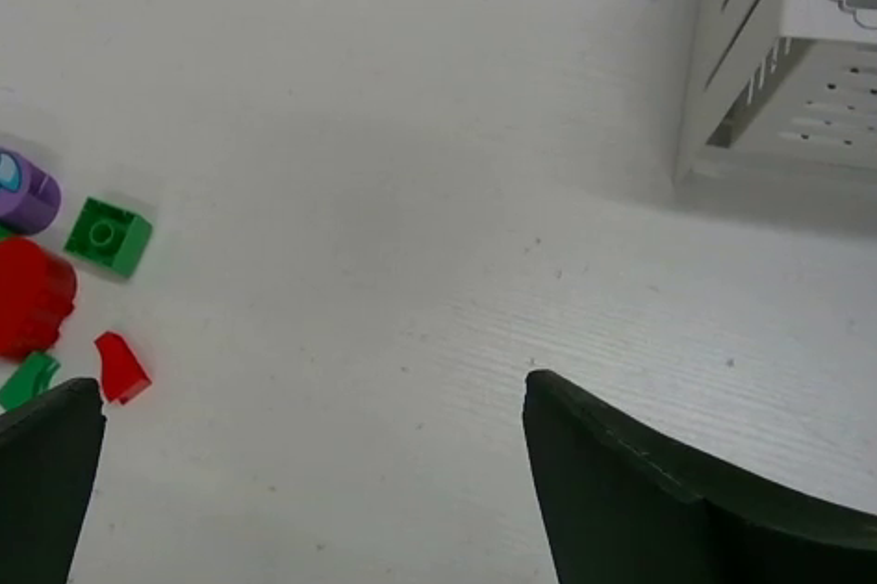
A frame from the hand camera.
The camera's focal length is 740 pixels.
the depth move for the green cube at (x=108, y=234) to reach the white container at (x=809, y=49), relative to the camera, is closer
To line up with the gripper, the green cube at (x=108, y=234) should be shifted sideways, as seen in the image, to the right.
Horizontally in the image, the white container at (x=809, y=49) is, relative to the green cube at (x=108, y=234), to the right.
